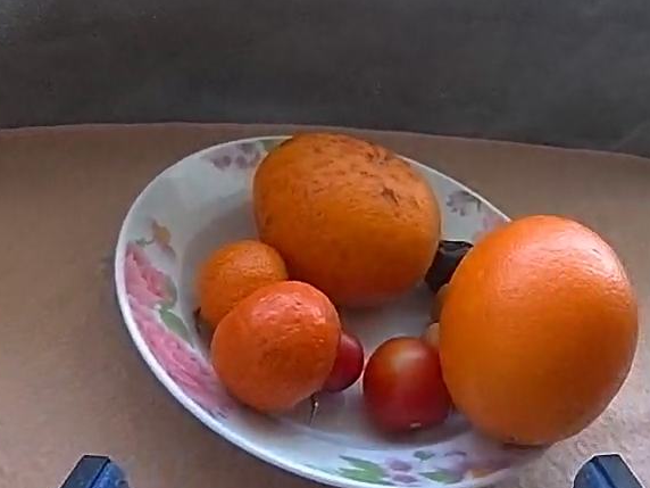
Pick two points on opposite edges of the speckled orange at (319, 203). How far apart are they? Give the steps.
True size ≈ 7.3 cm
Edges: (256, 169), (428, 264)
Apparent size = sqrt((428 - 256)^2 + (264 - 169)^2) = 196 px
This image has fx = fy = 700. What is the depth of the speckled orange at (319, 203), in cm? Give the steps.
Depth = focal length * true size / apparent size = 700 * 7.3 / 196 = 26.1 cm
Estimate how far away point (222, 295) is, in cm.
23.1
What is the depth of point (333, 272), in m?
0.248
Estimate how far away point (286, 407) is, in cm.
20.8
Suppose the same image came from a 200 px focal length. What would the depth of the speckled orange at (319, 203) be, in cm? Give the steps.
Depth = focal length * true size / apparent size = 200 * 7.3 / 196 = 7.4 cm
